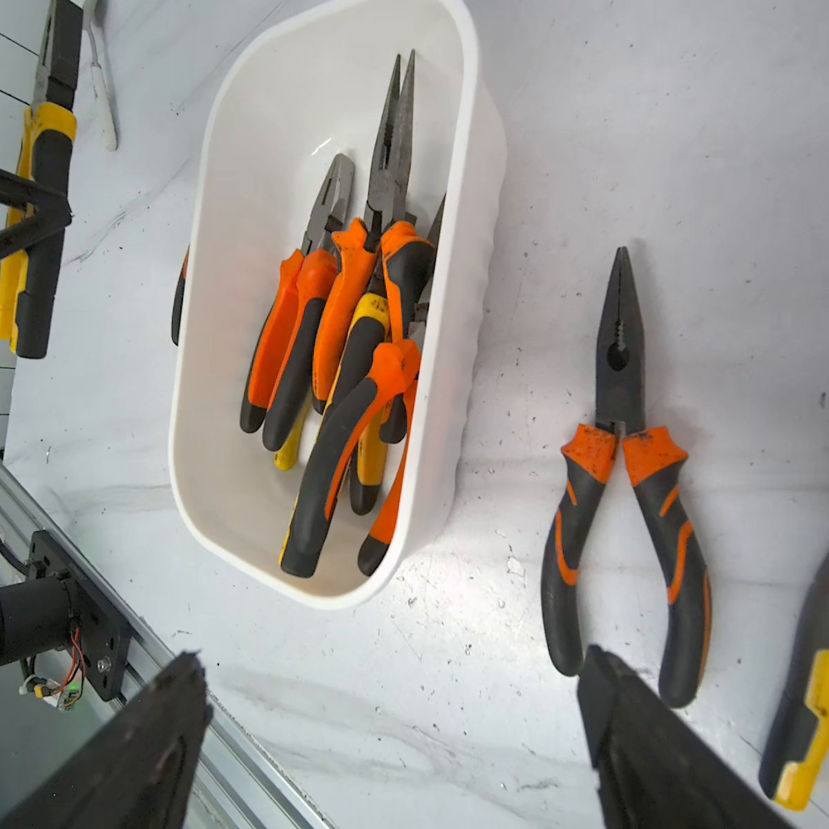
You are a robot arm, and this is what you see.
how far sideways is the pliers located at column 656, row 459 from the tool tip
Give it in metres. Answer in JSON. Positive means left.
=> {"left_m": -0.094}
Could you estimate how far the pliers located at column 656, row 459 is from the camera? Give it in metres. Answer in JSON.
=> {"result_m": 0.170}
